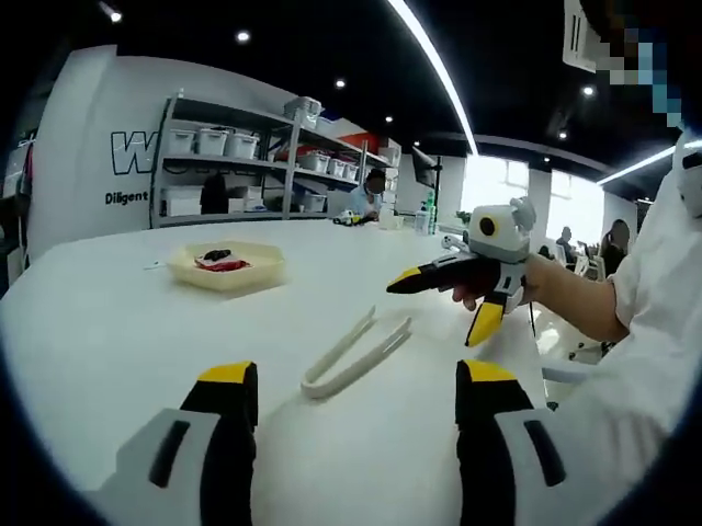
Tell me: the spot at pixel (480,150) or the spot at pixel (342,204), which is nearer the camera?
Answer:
the spot at pixel (342,204)
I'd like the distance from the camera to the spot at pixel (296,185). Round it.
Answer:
about 3.2 m
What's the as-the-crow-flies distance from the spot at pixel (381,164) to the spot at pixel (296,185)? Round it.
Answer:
about 1.9 m
